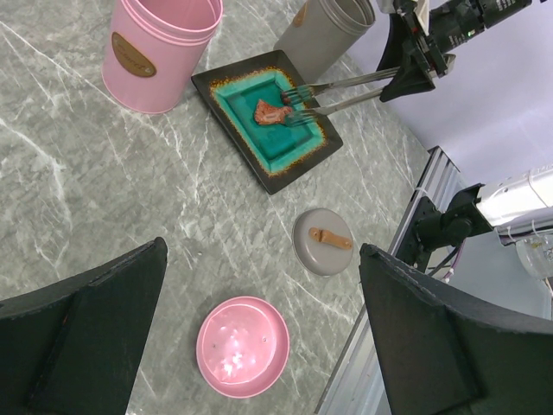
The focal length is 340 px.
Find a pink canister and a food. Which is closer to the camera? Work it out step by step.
Pink canister: at (158, 41), depth ≈ 34.2 cm
Food: at (268, 114), depth ≈ 54.6 cm
Depths: 34.2 < 54.6
Closer to the camera: pink canister
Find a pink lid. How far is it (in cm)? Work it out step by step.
Pixel: (243, 347)
Edges: (196, 347), (289, 347)
Size in the image = 289 − 196 = 93 px
Physical size ≈ 11.1 cm
Distance = focal length × physical size ÷ size in the image = 340 × 11.1 ÷ 93 = 40.6 cm
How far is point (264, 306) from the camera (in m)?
0.42
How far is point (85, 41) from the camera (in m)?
0.44
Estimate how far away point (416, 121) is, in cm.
84.0
